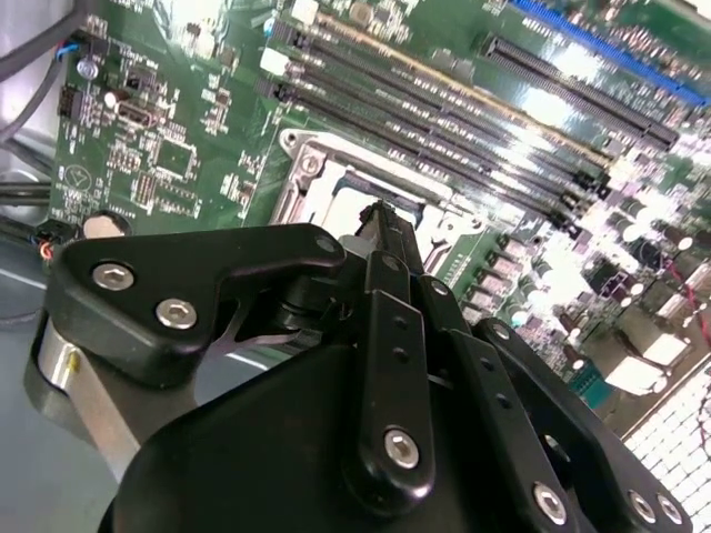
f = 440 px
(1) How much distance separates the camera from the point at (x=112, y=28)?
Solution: 0.177m
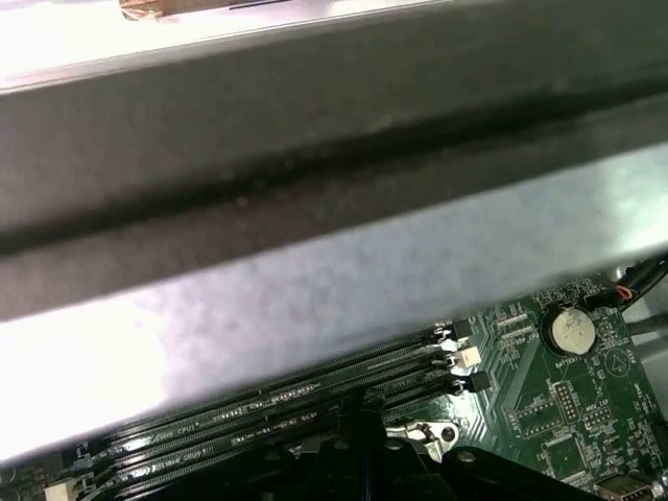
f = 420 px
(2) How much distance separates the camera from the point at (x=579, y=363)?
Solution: 0.182m
